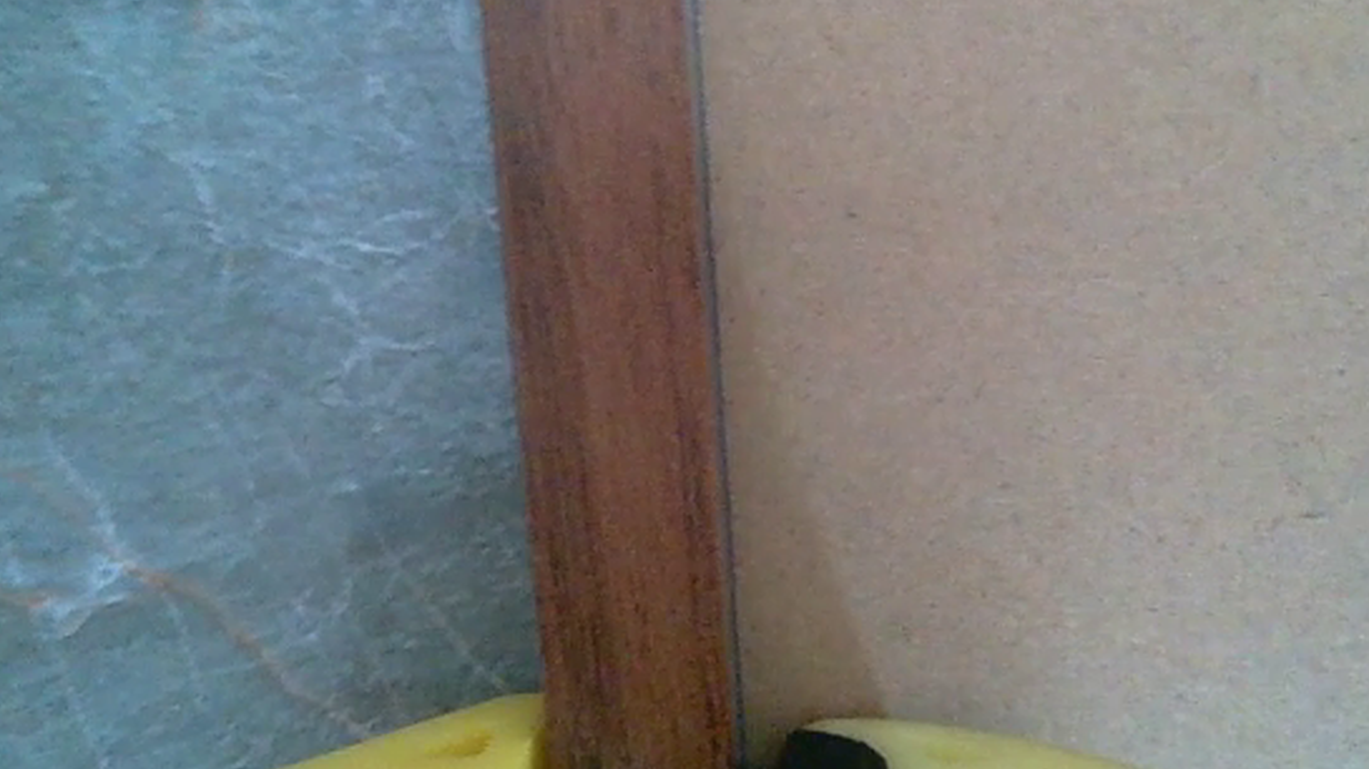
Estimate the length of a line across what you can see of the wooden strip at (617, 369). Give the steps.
True span ~ 1.5 cm
Edge pixels: (518, 378), (713, 362)
Span in pixels = sqrt((713 - 518)**2 + (378 - 362)**2) = 196 px
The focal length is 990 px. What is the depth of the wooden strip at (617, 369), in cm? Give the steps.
Distance = focal length * true span / span in pixels = 990 * 1.5 / 196 = 7.6 cm
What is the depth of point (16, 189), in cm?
8.5
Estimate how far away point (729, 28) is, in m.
0.085
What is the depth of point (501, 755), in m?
0.077
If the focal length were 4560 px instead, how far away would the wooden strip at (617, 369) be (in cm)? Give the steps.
Distance = focal length * true span / span in pixels = 4560 * 1.5 / 196 = 34.9 cm
